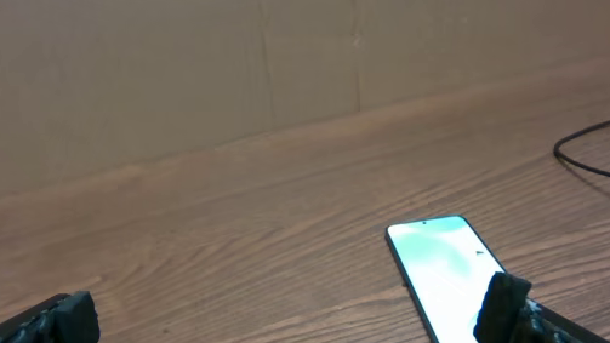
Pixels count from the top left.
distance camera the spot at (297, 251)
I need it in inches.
That's 14.7 in.

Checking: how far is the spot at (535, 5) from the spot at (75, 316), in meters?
The distance is about 0.807 m.

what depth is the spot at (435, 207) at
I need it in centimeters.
Around 41.2 cm.

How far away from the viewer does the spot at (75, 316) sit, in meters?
I'd say 0.085 m.

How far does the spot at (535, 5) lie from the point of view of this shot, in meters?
Depth: 0.688 m.

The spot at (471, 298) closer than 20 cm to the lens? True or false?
false

